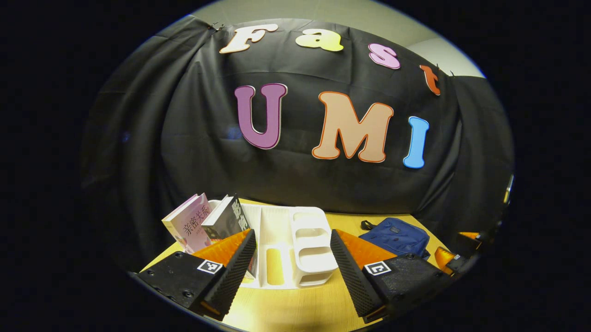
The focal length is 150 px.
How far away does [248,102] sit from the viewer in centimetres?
52.1

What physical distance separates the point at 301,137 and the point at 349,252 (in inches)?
20.64

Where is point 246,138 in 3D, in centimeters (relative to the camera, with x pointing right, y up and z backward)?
(-20.5, 14.9, -57.7)

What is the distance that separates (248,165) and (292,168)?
19.3 cm

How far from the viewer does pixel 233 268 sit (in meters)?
0.07

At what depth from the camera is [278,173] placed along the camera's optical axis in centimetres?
63.8

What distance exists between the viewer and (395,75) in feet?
1.41

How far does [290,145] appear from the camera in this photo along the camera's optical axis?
22.95 inches

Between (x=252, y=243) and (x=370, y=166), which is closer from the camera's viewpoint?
(x=252, y=243)

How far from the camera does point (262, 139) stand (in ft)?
1.89

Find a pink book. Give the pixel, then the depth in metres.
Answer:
(189, 223), 0.228 metres

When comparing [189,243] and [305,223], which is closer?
[189,243]

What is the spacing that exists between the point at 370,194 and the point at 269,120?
60.1 centimetres

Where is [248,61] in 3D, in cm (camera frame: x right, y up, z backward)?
(-20.8, 53.8, -45.5)

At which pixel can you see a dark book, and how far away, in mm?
(226,219), 276 mm

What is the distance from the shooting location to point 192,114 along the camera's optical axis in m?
0.49

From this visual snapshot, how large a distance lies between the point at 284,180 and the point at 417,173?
66.3cm

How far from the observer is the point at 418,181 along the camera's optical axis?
1.854 feet

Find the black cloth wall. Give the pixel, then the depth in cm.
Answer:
(295, 175), 63.5 cm

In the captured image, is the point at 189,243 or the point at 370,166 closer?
the point at 189,243

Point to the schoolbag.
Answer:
(395, 237)

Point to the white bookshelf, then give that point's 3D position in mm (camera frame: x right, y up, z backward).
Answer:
[295, 244], at (-1, -198, -303)
